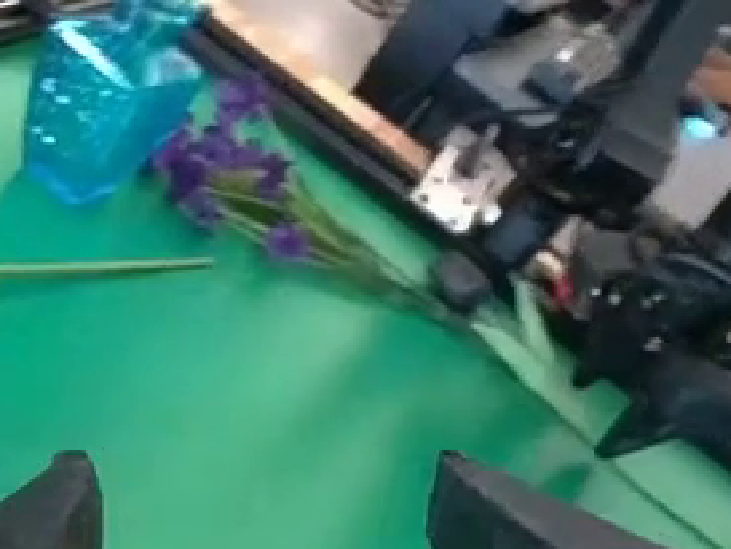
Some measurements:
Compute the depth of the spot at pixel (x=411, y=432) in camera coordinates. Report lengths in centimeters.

50.9 centimeters from the camera.

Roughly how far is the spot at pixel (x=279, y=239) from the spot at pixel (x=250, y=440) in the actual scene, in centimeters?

It's about 16.9 centimeters.

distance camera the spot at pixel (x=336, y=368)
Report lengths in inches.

It's 20.2 inches away.

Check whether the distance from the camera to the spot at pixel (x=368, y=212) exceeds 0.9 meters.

No

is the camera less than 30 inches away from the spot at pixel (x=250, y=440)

Yes

